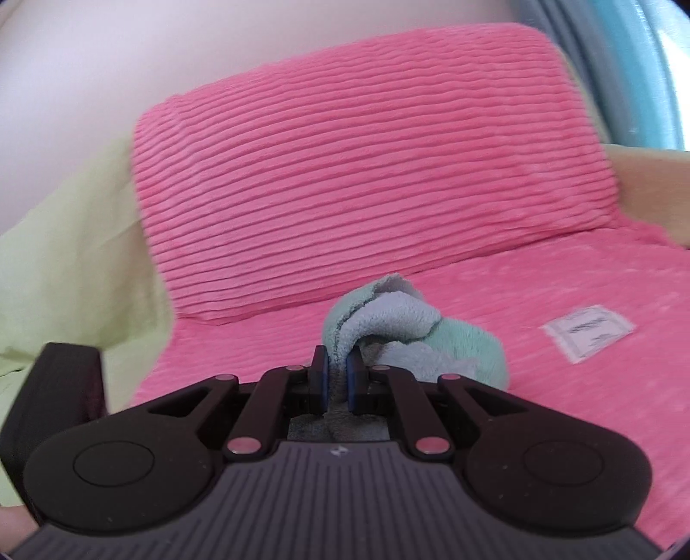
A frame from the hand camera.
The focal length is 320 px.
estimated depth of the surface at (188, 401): 2.9 inches
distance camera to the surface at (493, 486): 1.6 inches
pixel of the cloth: (401, 340)
